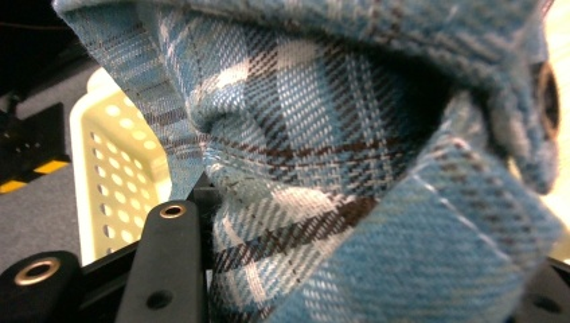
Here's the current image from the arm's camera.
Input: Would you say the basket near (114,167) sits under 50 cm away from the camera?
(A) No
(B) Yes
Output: (B)
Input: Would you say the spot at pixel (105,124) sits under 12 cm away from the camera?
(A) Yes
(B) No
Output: (B)
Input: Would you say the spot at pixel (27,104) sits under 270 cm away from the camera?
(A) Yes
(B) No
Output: (A)
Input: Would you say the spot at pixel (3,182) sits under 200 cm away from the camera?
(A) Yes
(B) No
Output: (A)
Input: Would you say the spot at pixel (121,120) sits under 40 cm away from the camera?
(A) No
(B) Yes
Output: (B)
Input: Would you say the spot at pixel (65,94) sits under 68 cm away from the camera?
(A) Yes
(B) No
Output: (B)
